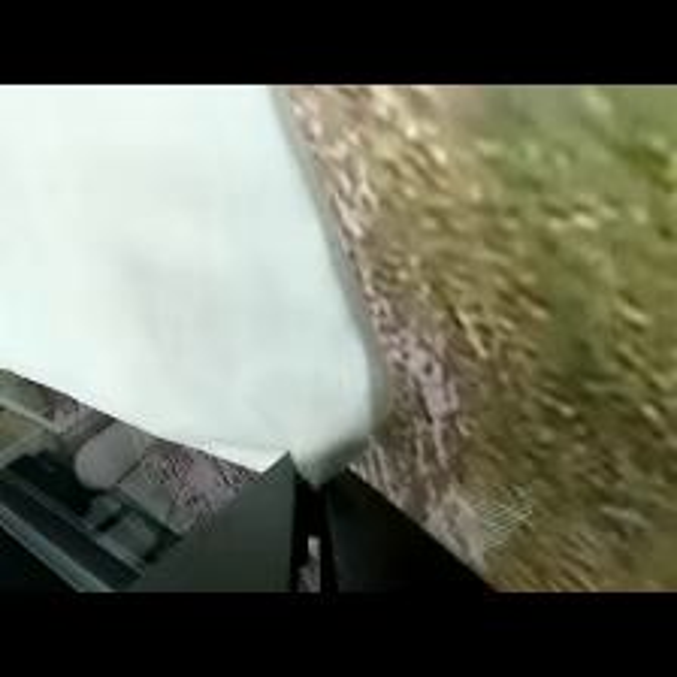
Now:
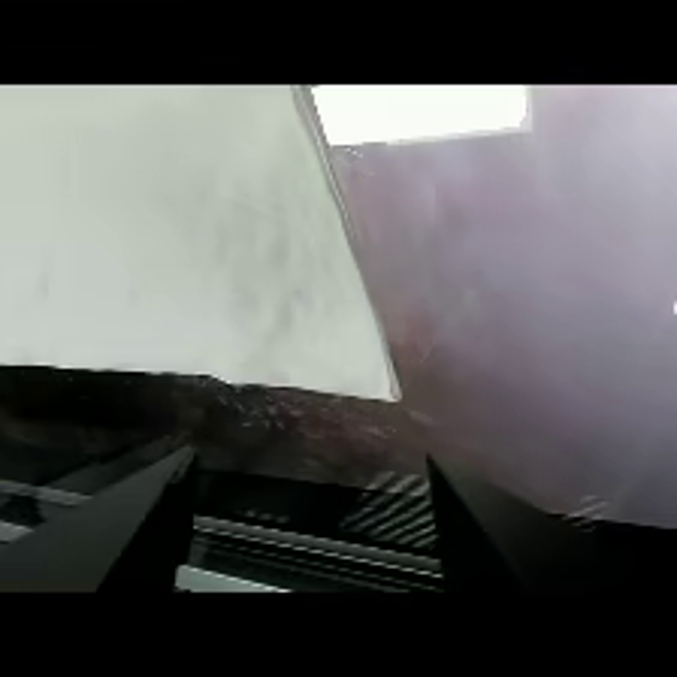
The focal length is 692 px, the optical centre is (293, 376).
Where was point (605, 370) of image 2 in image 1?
out of view
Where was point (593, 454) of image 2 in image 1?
out of view
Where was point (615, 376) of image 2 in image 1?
out of view
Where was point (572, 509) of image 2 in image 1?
out of view
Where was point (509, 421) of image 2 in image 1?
out of view
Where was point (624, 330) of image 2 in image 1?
out of view
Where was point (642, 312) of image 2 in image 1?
out of view
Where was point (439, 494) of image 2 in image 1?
on the gripper
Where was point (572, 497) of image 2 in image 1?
out of view
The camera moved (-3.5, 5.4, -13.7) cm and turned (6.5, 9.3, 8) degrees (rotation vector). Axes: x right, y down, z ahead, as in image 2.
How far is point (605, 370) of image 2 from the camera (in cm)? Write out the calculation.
In image 1: out of view, so can't triangulate
Depth by eye ≈ 25.3 cm
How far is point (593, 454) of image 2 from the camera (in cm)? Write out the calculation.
In image 1: out of view, so can't triangulate
Depth by eye ≈ 27.6 cm
